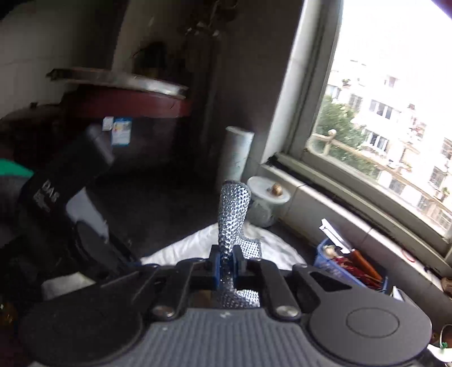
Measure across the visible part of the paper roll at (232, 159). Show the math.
Actual size ≈ 6.7 cm
Edges: (220, 157), (245, 162)
Apparent size = √((245 - 220)² + (162 - 157)²) = 25 px
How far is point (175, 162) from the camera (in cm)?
59.3
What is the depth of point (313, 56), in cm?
44.3
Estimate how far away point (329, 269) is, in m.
0.333
